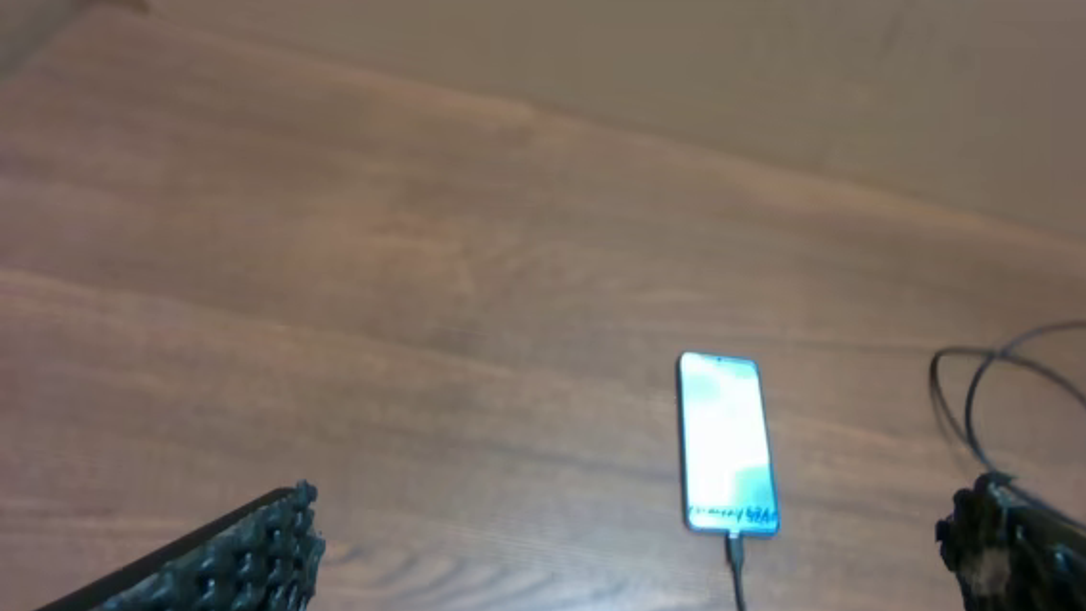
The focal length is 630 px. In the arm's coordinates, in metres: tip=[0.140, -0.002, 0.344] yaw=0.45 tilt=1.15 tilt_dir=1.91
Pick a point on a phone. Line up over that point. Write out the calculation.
Phone: at (724, 443)
Where the gripper would land: below the picture
Offset right in the picture ~ 0.184 m
Offset up in the picture ~ 0.202 m
Picture right, in the arm's axes = (cos(yaw), sin(yaw)) = (cos(0.45), sin(0.45)) = (0.900, 0.435)
Picture up, in the arm's axes = (-sin(yaw), cos(yaw)) = (-0.435, 0.900)
Move = offset right * picture right + offset up * picture up = 0.184 * (0.900, 0.435) + 0.202 * (-0.435, 0.900) = (0.078, 0.262) m
New position = tip + move = (0.140, -0.002) + (0.078, 0.262) = (0.218, 0.260) m
Distance to move = sqrt(0.078**2 + 0.262**2) = 0.273 m
Lined up before the move (within 0.02 m)? 0.273 >= 0.02, so no
